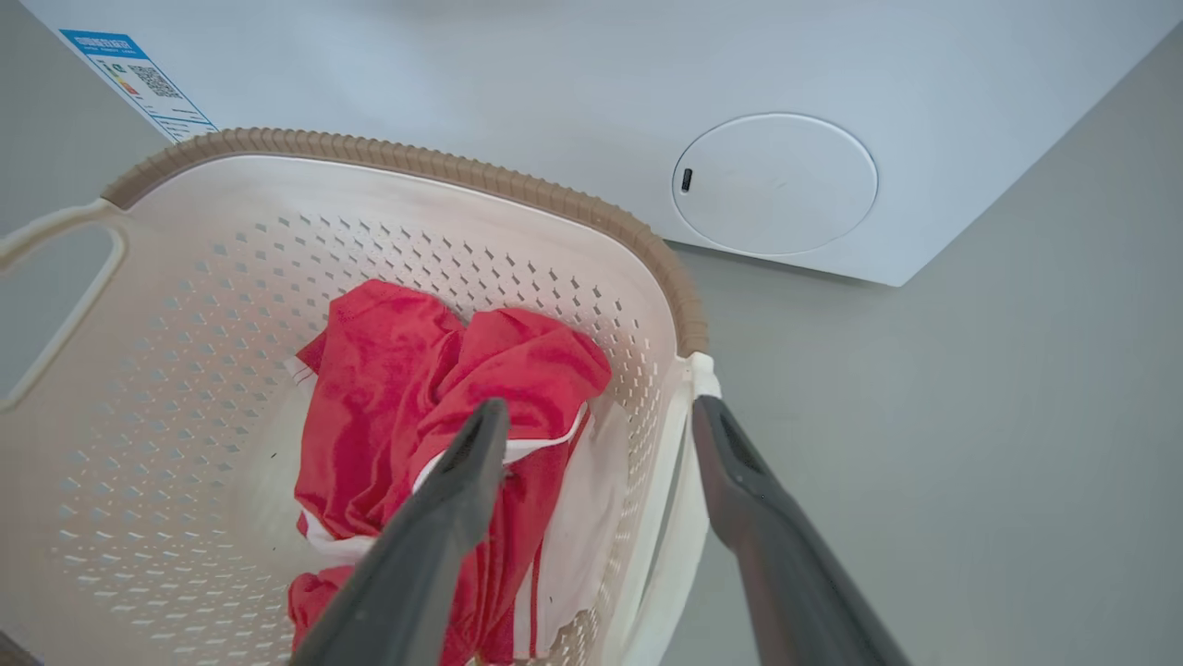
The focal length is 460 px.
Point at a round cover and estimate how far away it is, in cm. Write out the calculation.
Pixel: (774, 184)
Endpoints: (672, 189), (878, 179)
Size in pixels = √((878 − 672)² + (189 − 179)²) = 206 px
Physical size ≈ 9.8 cm
Depth = focal length × physical size ÷ size in pixels = 460 × 9.8 ÷ 206 = 21.9 cm
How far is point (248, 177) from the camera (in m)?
0.208
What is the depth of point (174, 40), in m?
0.254
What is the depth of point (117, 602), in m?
0.209
